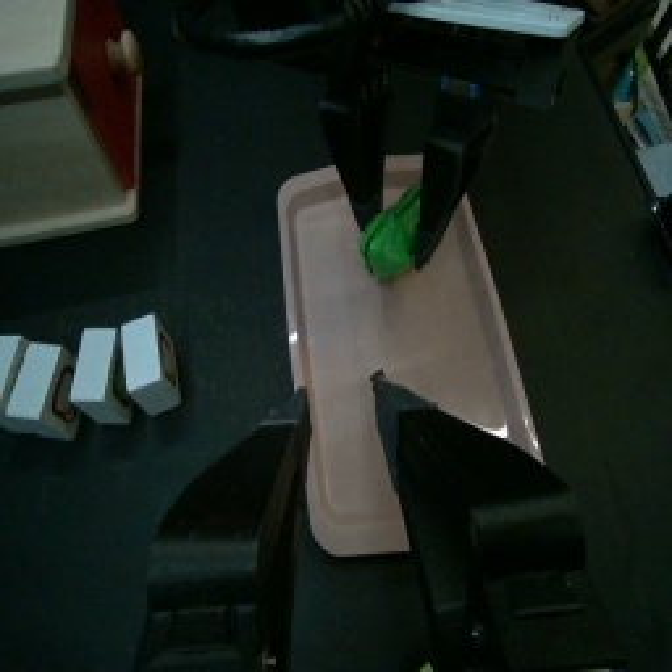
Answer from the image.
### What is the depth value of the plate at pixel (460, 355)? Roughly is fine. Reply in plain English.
Depth: 31 centimetres.

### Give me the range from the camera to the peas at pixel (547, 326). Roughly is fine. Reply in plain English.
I can't spot any peas.

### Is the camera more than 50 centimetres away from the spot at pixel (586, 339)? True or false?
False.

